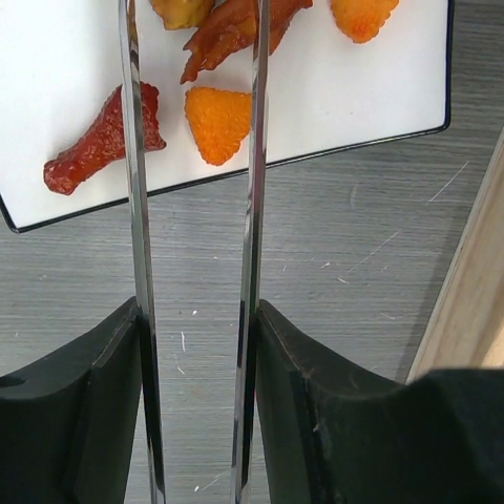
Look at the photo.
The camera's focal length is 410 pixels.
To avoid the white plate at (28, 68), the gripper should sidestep right.
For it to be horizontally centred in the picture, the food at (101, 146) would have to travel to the right.
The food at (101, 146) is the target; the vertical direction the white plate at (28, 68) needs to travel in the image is down.
